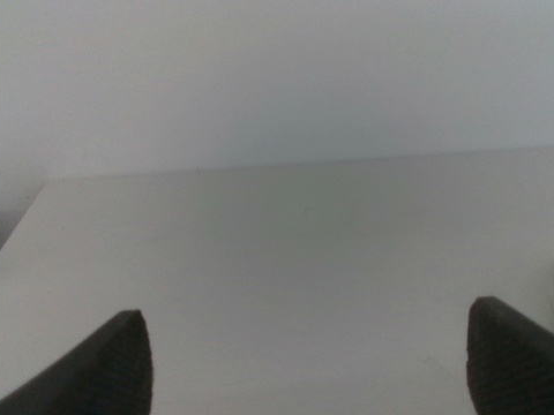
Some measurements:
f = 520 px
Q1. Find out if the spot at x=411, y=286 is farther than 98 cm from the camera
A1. No.

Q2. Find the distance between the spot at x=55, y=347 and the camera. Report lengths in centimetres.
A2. Close to 37.3 cm.

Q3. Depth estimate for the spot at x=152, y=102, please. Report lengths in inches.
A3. It's 23.5 in away.

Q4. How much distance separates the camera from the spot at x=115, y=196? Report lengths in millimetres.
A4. That's 596 mm.

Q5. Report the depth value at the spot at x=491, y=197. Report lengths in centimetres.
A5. Its depth is about 55.0 cm.

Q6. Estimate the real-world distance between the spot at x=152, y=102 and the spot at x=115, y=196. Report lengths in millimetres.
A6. Estimated: 114 mm.

